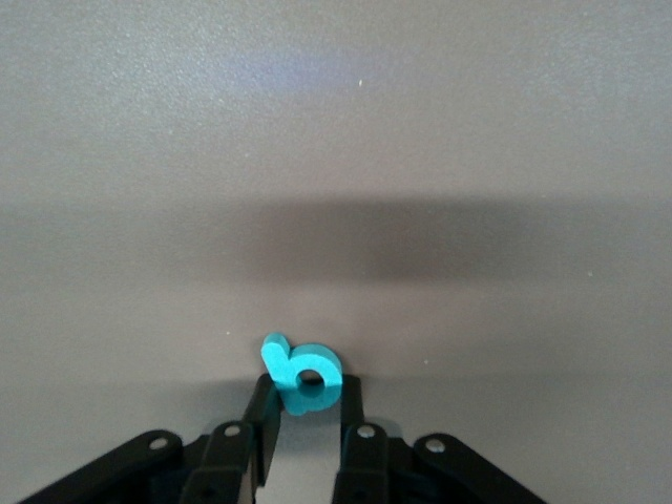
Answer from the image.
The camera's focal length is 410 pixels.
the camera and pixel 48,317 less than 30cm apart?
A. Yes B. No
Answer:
A. Yes
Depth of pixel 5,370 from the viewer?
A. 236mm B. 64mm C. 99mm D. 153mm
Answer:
D. 153mm
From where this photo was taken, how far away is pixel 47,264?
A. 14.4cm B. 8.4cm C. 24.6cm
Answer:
A. 14.4cm
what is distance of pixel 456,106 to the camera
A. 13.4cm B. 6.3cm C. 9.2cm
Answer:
A. 13.4cm
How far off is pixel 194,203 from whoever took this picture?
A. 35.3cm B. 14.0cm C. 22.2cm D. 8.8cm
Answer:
B. 14.0cm
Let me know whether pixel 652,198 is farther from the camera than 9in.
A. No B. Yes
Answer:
A. No
